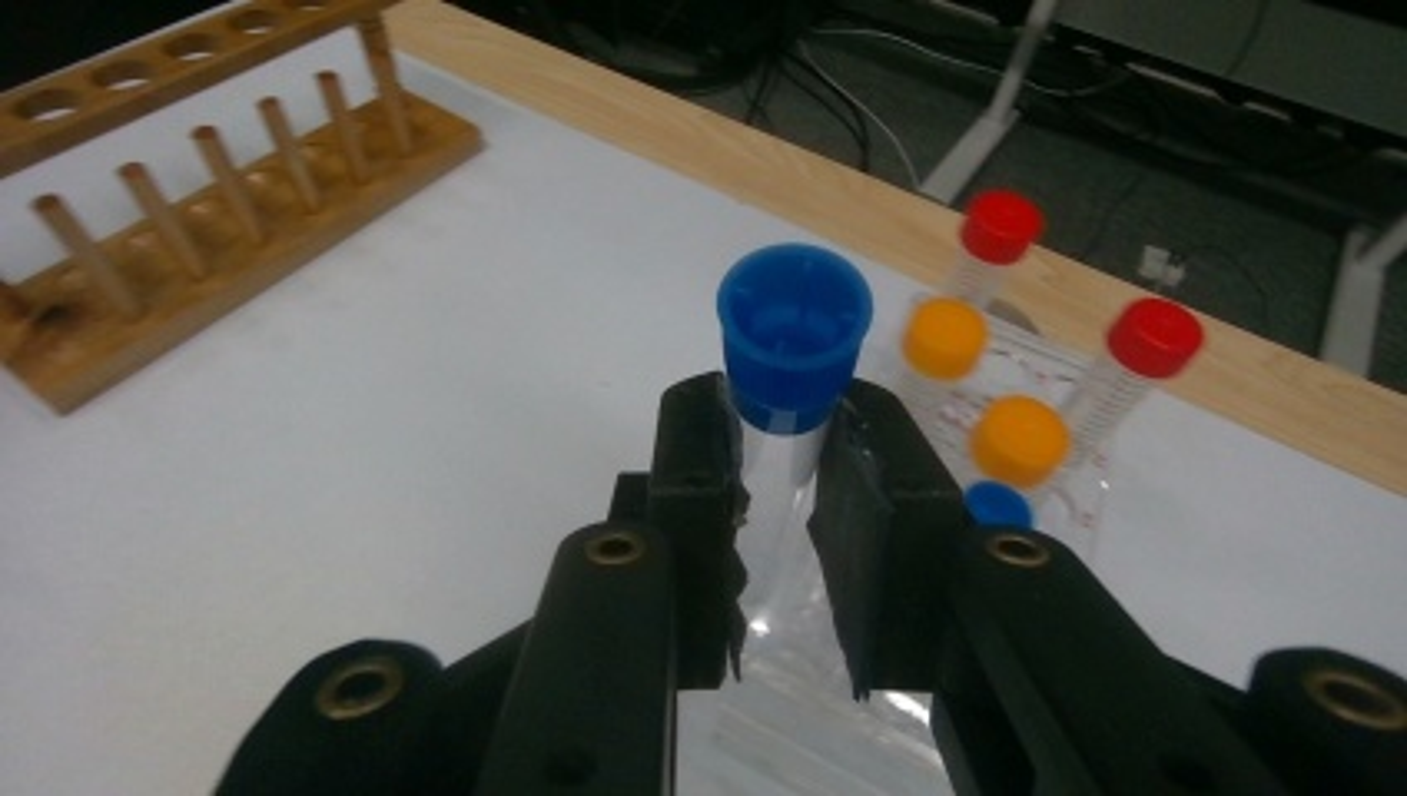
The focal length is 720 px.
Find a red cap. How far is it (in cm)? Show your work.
Location: (1156, 333)
Edge pixels: (1127, 309), (1183, 365)
Apparent size = sqrt((1183 - 1127)^2 + (365 - 309)^2) = 79 px
Real size: about 1.9 cm
Depth = focal length * real size / apparent size = 720 * 1.9 / 79 = 17.3 cm
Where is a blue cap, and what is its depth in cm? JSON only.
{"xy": [794, 290], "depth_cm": 7.2}
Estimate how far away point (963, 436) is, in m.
0.225
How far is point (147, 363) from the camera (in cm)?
30.8
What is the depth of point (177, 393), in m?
0.302
